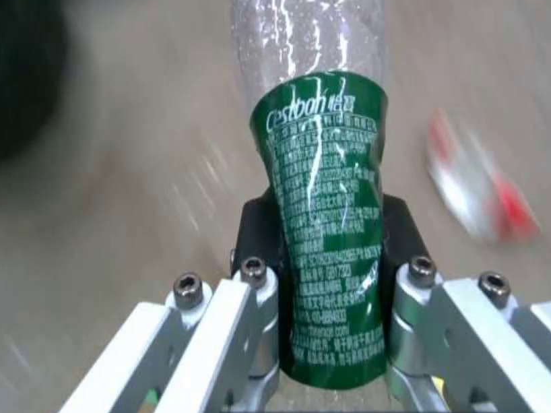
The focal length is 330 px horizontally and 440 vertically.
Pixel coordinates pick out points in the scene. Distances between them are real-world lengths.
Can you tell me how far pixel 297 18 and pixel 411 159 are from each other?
424 millimetres

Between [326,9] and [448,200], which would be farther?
[448,200]

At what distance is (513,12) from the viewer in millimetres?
627

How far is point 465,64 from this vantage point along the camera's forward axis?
0.57 metres

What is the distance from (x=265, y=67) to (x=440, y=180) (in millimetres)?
430

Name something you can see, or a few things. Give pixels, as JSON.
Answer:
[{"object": "clear bottle", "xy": [315, 158]}]

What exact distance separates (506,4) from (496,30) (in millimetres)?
81

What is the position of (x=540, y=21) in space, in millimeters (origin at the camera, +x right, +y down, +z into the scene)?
(523, -273, 614)

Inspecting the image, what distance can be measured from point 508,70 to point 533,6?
182mm

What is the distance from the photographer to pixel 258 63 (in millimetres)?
109

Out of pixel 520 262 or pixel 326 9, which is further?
pixel 520 262

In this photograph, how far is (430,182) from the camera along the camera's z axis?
1.513ft

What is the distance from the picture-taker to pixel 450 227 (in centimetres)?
43.1

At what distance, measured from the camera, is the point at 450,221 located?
43.5cm

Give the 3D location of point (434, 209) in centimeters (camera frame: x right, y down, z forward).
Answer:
(22.1, 0.3, 44.3)

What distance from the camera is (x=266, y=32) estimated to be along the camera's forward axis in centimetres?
10.8

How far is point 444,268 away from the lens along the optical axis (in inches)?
16.10
